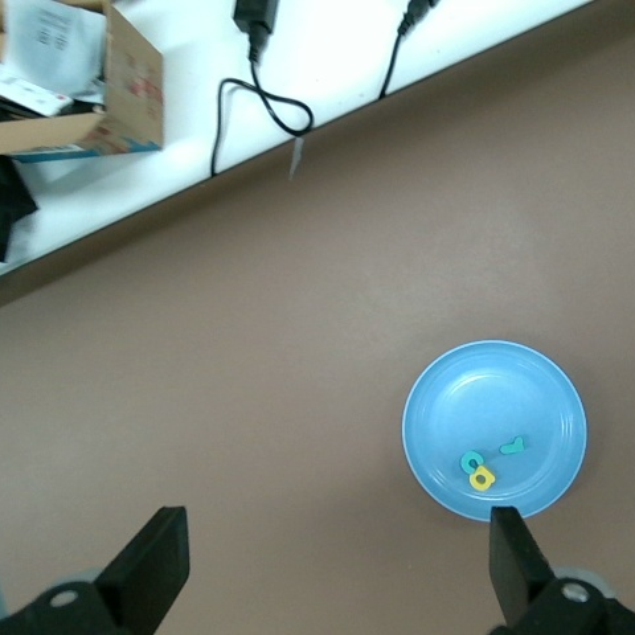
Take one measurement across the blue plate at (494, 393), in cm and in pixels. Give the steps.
Real size ≈ 19.5 cm
Opposite edges: (402, 430), (585, 430)
Apparent size = 585 - 402 = 183 px
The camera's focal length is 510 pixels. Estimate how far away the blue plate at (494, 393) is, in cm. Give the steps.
Distance = focal length × real size / apparent size = 510 × 19.5 / 183 = 54.3 cm
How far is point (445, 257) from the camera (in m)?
0.59
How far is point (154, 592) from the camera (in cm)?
12.6
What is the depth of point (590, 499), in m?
0.56
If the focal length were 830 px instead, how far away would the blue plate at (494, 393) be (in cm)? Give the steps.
Distance = focal length × real size / apparent size = 830 × 19.5 / 183 = 88.4 cm
